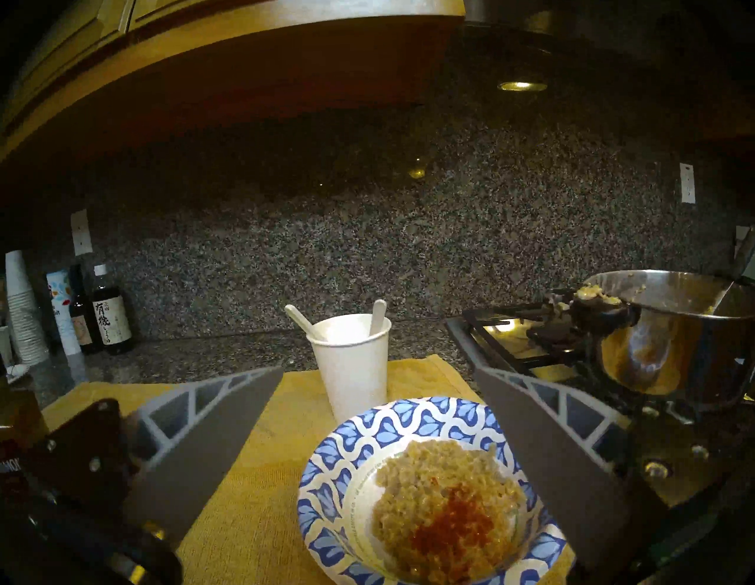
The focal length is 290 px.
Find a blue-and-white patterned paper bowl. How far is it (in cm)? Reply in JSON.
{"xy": [339, 492], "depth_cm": 19.6}
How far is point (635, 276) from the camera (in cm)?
31.3
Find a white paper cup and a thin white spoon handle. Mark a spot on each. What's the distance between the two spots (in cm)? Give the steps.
White paper cup: pixel (352, 358), depth ≈ 26.8 cm
Thin white spoon handle: pixel (378, 309), depth ≈ 25.8 cm
Difference across the image ≈ 5.3 cm
Depth difference = 26.8 − 25.8 = 1.0 cm
Distance = √(difference across the image² + depth difference²) = √(5.3² + 1.0²) = 5.4 cm
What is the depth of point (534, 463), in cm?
7.3
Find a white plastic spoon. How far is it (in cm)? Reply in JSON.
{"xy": [300, 320], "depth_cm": 26.8}
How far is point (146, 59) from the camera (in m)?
0.274
